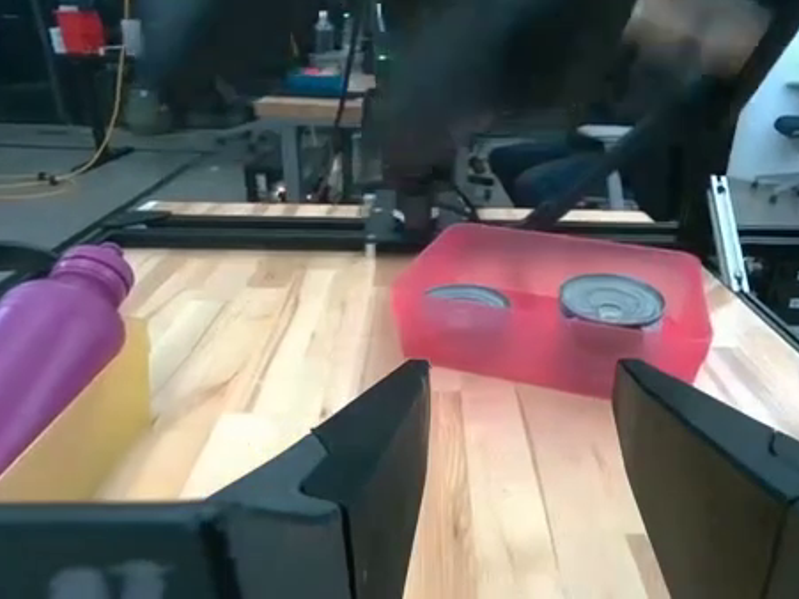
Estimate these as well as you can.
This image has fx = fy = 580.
**Question:** Would a person facing the camera see the bottle at (46,341) to the right of the can lid at (606,298)?
**Answer:** yes

**Question:** Swiping the can lid at (606,298) toward the gripper: right or left, from the camera's view?
**Answer:** left

**Question:** Should the operator aim the camera further left or right to push the bottle at (46,341) out of the frame sooner?
**Answer:** right

